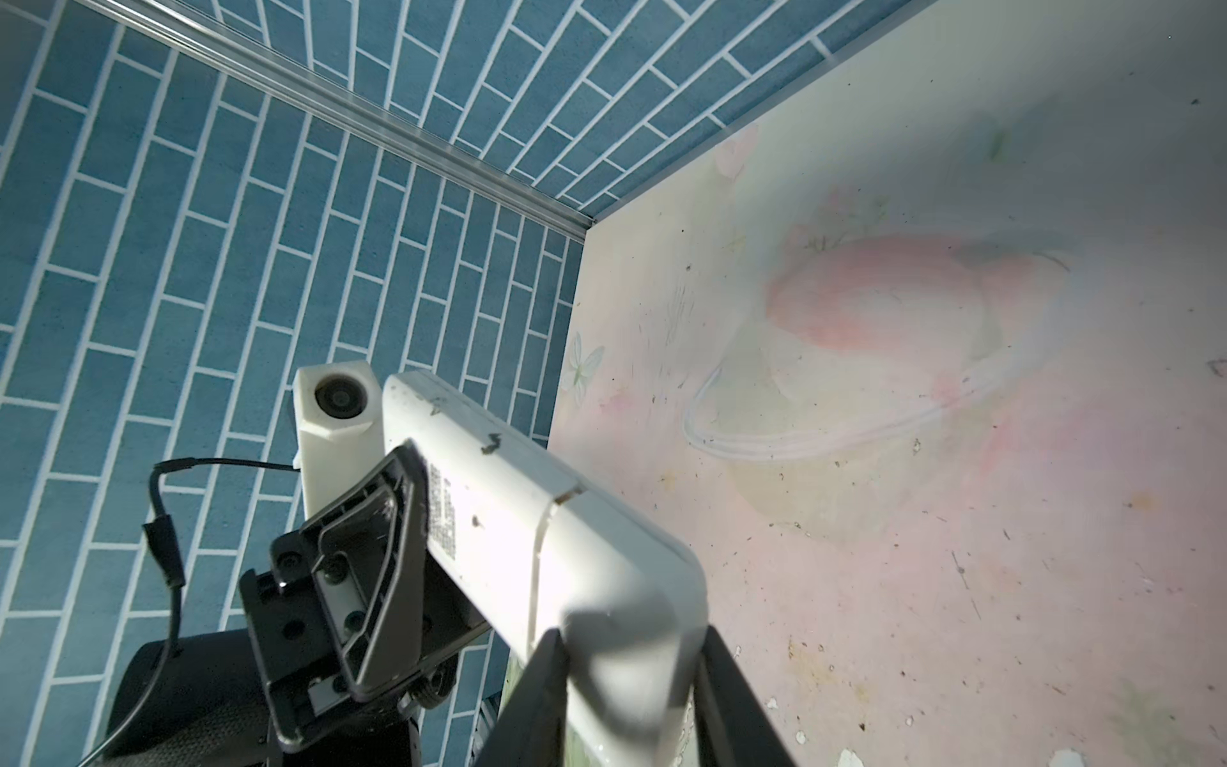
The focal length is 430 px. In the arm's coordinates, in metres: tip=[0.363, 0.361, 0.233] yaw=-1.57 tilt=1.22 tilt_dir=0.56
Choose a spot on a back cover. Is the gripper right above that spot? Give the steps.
Back cover: pixel (610, 557)
Spot straight below the gripper: (619, 649)
Offset right in the image ~ 0.015 m, after correcting for the viewing angle (in raw pixels, the point is left of the landing spot)
Offset up in the image ~ 0.015 m
Image right, in the arm's axes = (cos(yaw), sin(yaw)) = (cos(-1.57), sin(-1.57)) = (0.001, -1.000)
Image up, in the arm's axes = (-sin(yaw), cos(yaw)) = (1.000, 0.001)
Move = offset right * image right + offset up * image up = 0.015 * (0.001, -1.000) + 0.015 * (1.000, 0.001) = (0.015, -0.015) m
Goal = tip + move = (0.363, 0.361) + (0.015, -0.015) = (0.378, 0.346) m
Length of the move = sqrt(0.015**2 + (-0.015)**2) = 0.021 m
Lined up (within 0.02 m)? 0.021 >= 0.02, so no
